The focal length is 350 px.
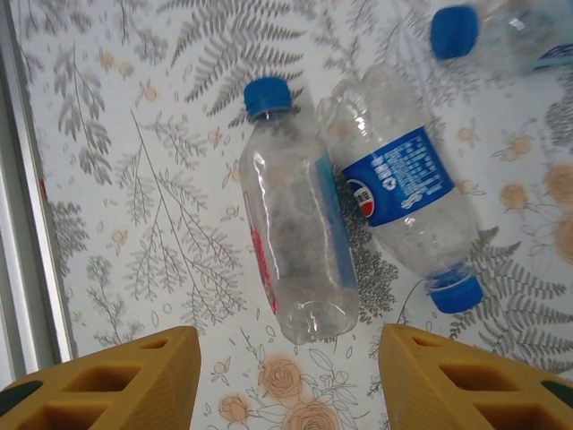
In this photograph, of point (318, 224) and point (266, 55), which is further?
point (266, 55)

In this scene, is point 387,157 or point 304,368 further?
point 304,368

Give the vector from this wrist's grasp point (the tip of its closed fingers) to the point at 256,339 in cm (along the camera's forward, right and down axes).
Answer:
(15.5, -2.2, 5.4)

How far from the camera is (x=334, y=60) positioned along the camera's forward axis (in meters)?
0.26

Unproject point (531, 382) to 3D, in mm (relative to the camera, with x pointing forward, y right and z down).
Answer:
(63, 44, 30)

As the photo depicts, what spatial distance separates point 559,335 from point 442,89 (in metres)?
0.20

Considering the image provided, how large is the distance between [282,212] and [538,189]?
0.20m

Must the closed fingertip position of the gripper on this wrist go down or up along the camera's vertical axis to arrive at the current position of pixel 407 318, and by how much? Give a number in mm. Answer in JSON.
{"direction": "down", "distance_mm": 40}

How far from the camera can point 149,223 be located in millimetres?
253

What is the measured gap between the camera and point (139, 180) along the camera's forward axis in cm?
25.5

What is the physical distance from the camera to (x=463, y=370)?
0.234 feet

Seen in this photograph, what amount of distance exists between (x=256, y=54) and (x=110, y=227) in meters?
0.17

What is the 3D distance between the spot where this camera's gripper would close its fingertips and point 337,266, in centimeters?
11.1

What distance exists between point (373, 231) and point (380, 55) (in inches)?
5.30

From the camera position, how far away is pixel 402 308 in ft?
0.82

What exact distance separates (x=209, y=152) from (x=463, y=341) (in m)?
0.23

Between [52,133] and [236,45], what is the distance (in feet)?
0.49

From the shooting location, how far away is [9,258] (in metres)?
0.25

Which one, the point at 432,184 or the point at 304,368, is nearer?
the point at 432,184

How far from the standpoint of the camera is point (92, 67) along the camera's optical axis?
261 mm

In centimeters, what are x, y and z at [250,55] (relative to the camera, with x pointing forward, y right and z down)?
(26.2, -2.8, -11.9)

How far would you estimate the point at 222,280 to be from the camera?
25.1 centimetres

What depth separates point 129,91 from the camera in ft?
0.85

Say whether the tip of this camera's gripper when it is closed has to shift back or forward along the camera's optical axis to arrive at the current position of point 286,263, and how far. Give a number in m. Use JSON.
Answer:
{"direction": "forward", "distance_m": 0.108}

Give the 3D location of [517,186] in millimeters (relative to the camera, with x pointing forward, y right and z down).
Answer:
(257, 169, -20)
